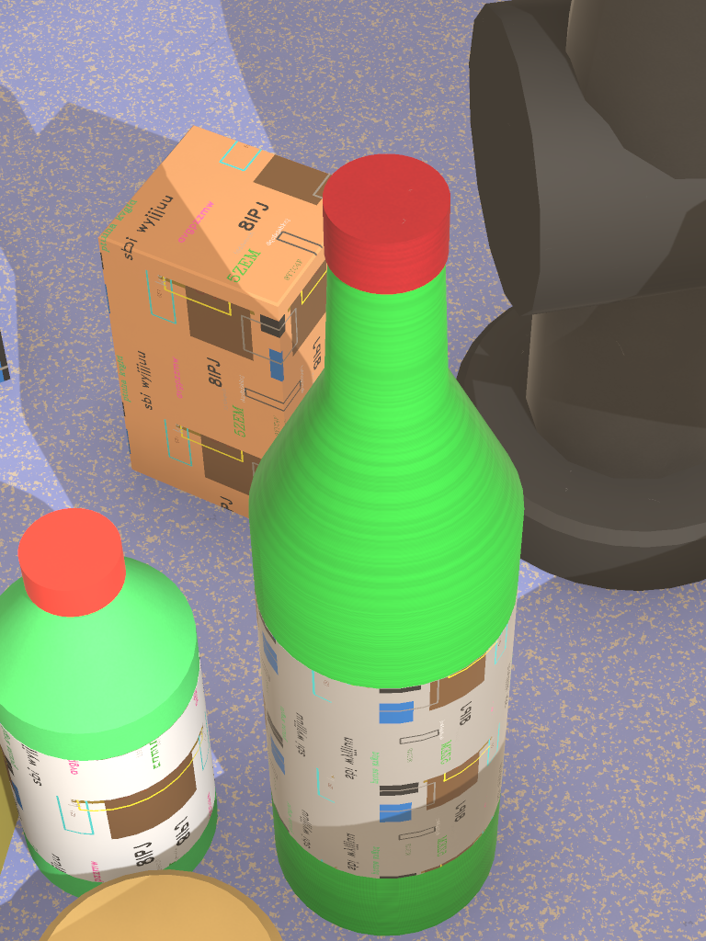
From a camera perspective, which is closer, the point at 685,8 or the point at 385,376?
the point at 385,376

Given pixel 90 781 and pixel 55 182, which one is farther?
pixel 55 182

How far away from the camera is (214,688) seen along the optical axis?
0.771 meters

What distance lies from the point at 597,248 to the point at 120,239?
6.70 inches

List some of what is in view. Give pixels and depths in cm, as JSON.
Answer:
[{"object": "bottle", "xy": [386, 581], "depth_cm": 55.9}]

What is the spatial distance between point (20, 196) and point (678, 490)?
0.330 m

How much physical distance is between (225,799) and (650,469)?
0.195m

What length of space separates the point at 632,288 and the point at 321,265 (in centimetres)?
11.2

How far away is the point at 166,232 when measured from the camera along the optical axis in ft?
2.411

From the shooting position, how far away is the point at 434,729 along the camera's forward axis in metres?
0.613

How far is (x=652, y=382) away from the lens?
0.743m

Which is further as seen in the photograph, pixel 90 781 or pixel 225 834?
pixel 225 834

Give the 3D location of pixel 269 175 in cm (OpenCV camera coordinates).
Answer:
(-2.9, -10.4, 75.2)

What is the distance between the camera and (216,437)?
2.588ft

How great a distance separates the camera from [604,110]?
64.9 cm

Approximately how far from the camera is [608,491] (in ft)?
2.562

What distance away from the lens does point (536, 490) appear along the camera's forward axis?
0.782 metres

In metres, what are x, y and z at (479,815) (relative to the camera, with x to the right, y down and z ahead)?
(0.040, 0.109, 0.674)
